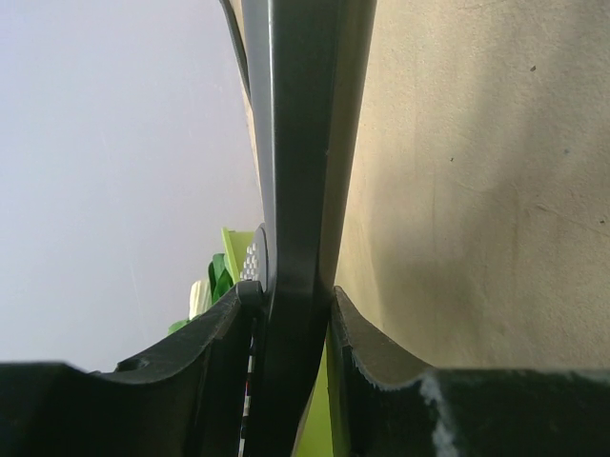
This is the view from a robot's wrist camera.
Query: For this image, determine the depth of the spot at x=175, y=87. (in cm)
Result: 62
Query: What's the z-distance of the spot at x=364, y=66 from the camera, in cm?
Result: 7
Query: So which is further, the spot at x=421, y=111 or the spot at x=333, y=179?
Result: spot at x=421, y=111
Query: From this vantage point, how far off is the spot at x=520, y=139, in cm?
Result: 11
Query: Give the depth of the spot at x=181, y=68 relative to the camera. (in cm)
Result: 62
